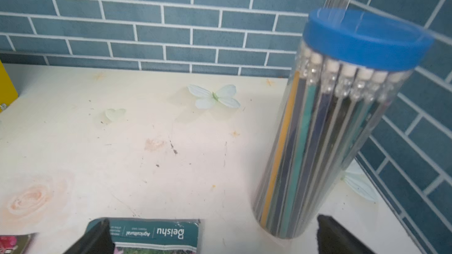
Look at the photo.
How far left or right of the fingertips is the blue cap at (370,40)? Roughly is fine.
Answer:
3 in to the right
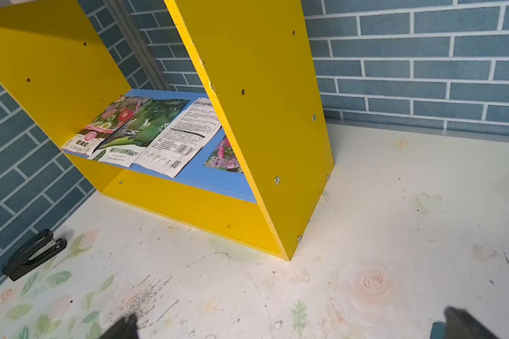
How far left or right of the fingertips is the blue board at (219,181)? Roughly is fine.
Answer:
4 in to the left
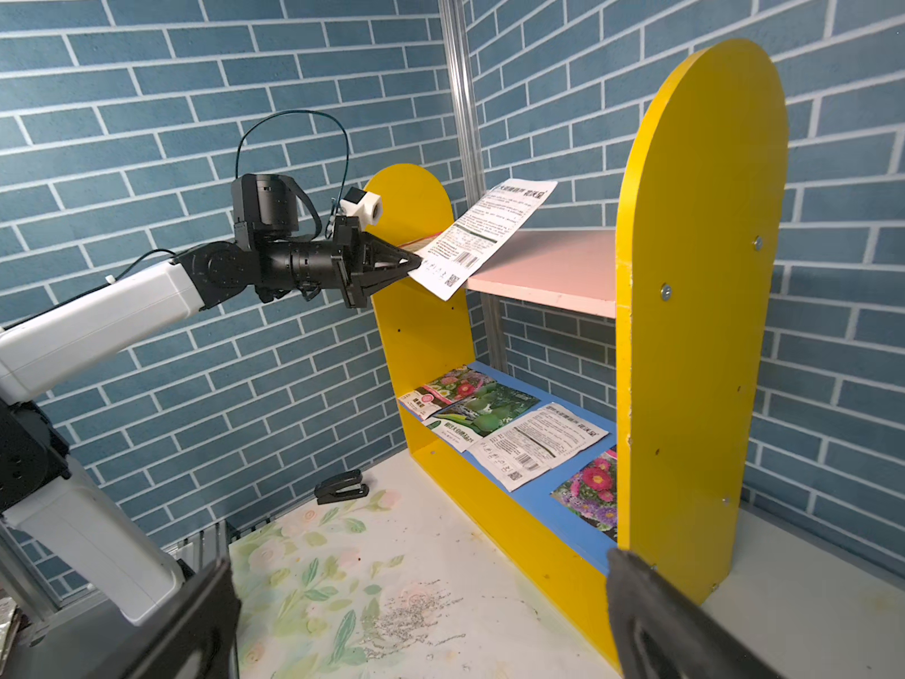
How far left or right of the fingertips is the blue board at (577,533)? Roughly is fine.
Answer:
7 in to the right
